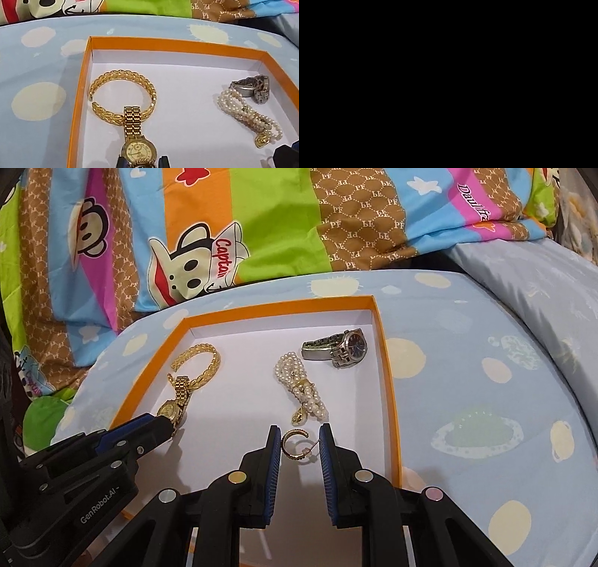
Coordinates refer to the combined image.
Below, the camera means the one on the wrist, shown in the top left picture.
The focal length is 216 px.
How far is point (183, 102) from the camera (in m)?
0.190
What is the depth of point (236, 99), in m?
0.189
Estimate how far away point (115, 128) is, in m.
0.163
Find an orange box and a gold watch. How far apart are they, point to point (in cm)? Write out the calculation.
Orange box: pixel (76, 125), depth ≈ 13.0 cm
Gold watch: pixel (137, 140), depth ≈ 14.3 cm
Gap across the image ≈ 3.9 cm
Depth gap = 14.3 - 13.0 = 1.3 cm
Distance = √(gap across the image² + depth gap²) = √(3.9² + 1.3²) = 4.1 cm
